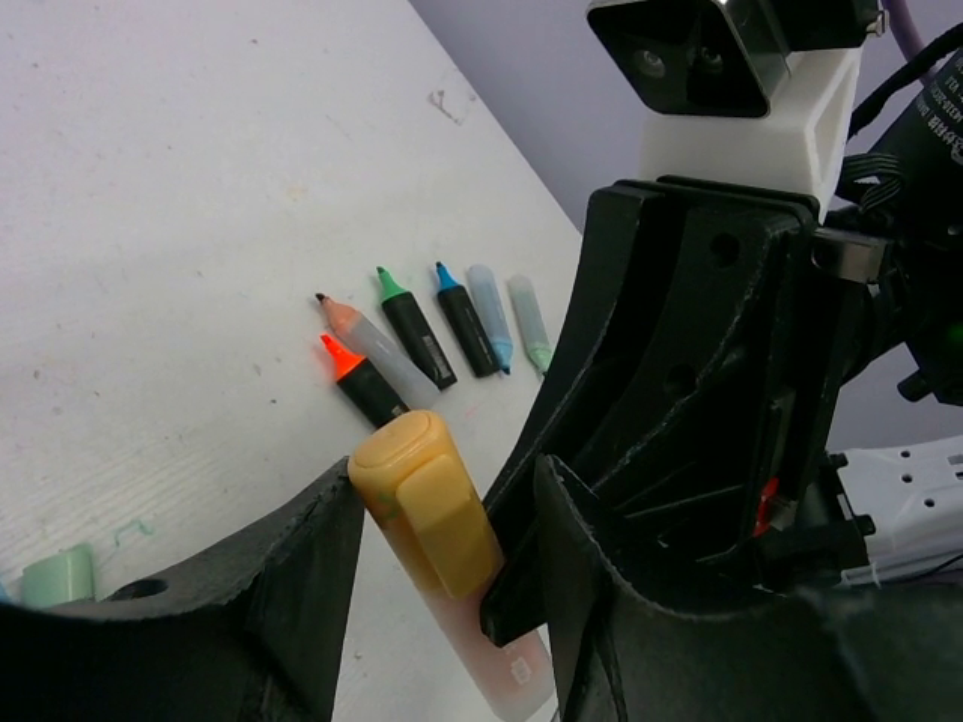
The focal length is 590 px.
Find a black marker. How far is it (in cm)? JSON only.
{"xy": [456, 304], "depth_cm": 44.8}
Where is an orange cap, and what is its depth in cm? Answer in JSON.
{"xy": [346, 361], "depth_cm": 35.7}
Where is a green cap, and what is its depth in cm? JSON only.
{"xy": [388, 286], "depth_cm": 41.3}
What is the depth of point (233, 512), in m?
0.284
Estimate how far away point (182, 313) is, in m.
0.314
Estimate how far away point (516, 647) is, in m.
0.150
